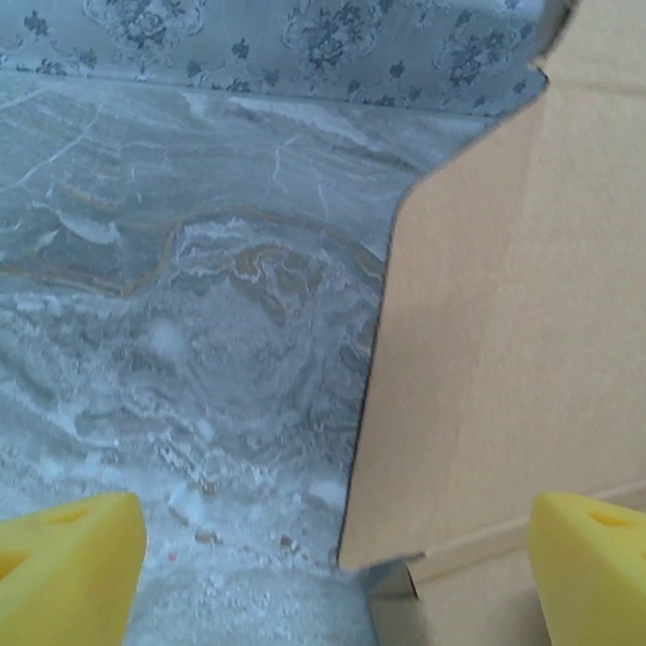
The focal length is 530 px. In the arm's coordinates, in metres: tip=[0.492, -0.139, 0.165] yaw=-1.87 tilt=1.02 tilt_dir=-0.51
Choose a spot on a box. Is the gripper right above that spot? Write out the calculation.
Box: pixel (565, 337)
Spot straight below the gripper: (218, 585)
Offset right in the image ≈ 0.084 m
Offset up in the image ≈ 0.064 m
Image right, in the arm's axes = (cos(yaw), sin(yaw)) = (cos(-1.87), sin(-1.87)) = (-0.295, -0.956)
Image up, in the arm's axes = (-sin(yaw), cos(yaw)) = (0.956, -0.295)
Move = offset right × image right + offset up × image up = 0.084 × (-0.295, -0.956) + 0.064 × (0.956, -0.295) = (0.036, -0.099) m
New position = tip + move = (0.492, -0.139) + (0.036, -0.099) = (0.528, -0.238) m
Length of the move = √(0.036² + (-0.099)²) = 0.105 m
Lined up (within 0.02 m)? 0.105 ≥ 0.02, so no
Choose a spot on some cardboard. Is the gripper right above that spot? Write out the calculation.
Cardboard: pixel (485, 602)
Spot straight below the gripper: (218, 585)
Offset right in the image ≈ 0.123 m
Offset up in the image ≈ -0.004 m
Image right, in the arm's axes = (cos(yaw), sin(yaw)) = (cos(-1.87), sin(-1.87)) = (-0.295, -0.956)
Image up, in the arm's axes = (-sin(yaw), cos(yaw)) = (0.956, -0.295)
Move = offset right × image right + offset up × image up = 0.123 × (-0.295, -0.956) + (-0.004) × (0.956, -0.295) = (-0.040, -0.116) m
New position = tip + move = (0.492, -0.139) + (-0.040, -0.116) = (0.452, -0.255) m
Length of the move = √((-0.040)² + (-0.116)²) = 0.123 m
Lined up (within 0.02 m)? 0.123 ≥ 0.02, so no
